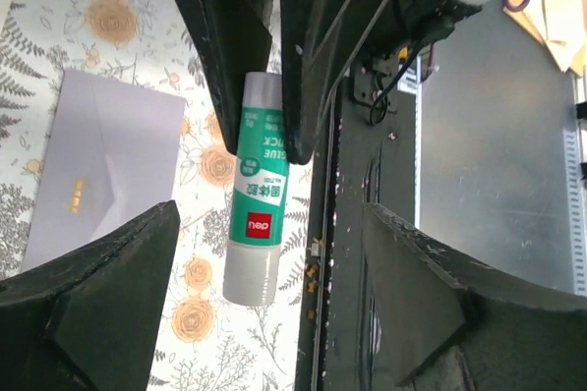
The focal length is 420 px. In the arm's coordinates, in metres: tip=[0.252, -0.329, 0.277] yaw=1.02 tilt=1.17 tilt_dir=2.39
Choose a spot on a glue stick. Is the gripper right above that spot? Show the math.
Glue stick: pixel (253, 246)
Going straight down, the gripper lands at: (268, 212)
Gap right in the image ≈ -0.005 m
Gap up in the image ≈ -0.011 m
Image right, in the arm's axes = (cos(yaw), sin(yaw)) = (cos(1.02), sin(1.02)) = (0.523, 0.852)
Image up, in the arm's axes = (-sin(yaw), cos(yaw)) = (-0.852, 0.523)
Move = gap right · image right + gap up · image up = -0.005 · (0.523, 0.852) + (-0.011) · (-0.852, 0.523) = (0.007, -0.010) m
New position = tip + move = (0.252, -0.329) + (0.007, -0.010) = (0.259, -0.339) m
Distance to move = √(0.007² + (-0.010)²) = 0.012 m
Lined up (within 0.02 m)? 0.012 < 0.02, so yes
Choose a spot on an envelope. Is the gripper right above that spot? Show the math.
Envelope: pixel (117, 123)
Going straight down, the gripper lands at: (268, 212)
Gap right in the image ≈ -0.032 m
Gap up in the image ≈ 0.108 m
Image right, in the arm's axes = (cos(yaw), sin(yaw)) = (cos(1.02), sin(1.02)) = (0.523, 0.852)
Image up, in the arm's axes = (-sin(yaw), cos(yaw)) = (-0.852, 0.523)
Move = gap right · image right + gap up · image up = -0.032 · (0.523, 0.852) + 0.108 · (-0.852, 0.523) = (-0.109, 0.029) m
New position = tip + move = (0.252, -0.329) + (-0.109, 0.029) = (0.143, -0.300) m
Distance to move = √((-0.109)² + 0.029²) = 0.113 m
Lined up (within 0.02 m)? 0.113 ≥ 0.02, so no
